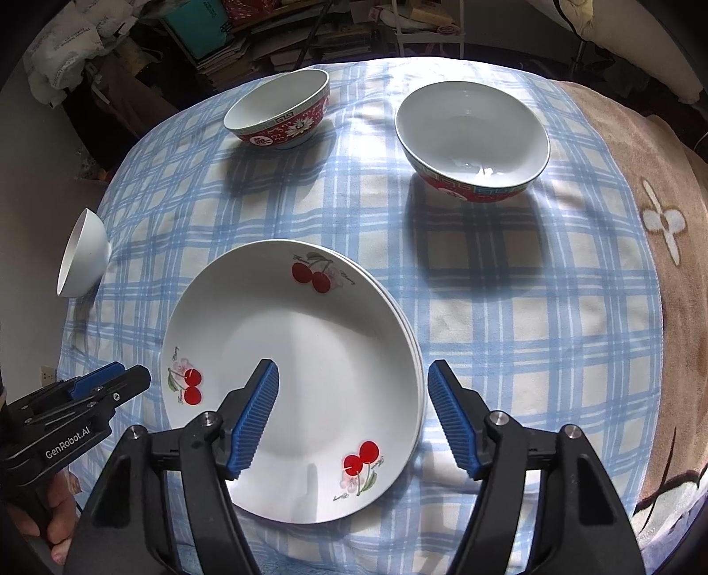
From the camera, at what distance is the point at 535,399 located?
14.0 cm

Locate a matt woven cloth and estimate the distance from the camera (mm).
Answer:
(509,310), 159 mm

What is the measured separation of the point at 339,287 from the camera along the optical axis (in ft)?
0.54

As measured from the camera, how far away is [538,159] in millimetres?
140

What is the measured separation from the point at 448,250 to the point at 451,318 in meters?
0.05

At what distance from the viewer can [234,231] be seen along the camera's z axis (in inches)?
8.81

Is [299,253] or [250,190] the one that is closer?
[299,253]

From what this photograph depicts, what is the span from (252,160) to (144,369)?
218 millimetres

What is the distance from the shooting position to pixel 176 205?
0.25 meters

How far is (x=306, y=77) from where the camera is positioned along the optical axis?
0.730ft

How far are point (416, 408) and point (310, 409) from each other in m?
0.07

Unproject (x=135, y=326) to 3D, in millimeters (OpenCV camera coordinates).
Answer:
(-240, 36, 229)

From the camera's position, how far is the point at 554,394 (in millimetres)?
137

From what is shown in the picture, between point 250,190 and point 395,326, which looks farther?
point 250,190

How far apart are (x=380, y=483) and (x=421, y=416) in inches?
1.86

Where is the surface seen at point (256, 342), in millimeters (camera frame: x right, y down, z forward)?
(-69, 35, 186)

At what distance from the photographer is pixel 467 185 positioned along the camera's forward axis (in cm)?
14.0

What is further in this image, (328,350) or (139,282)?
(139,282)
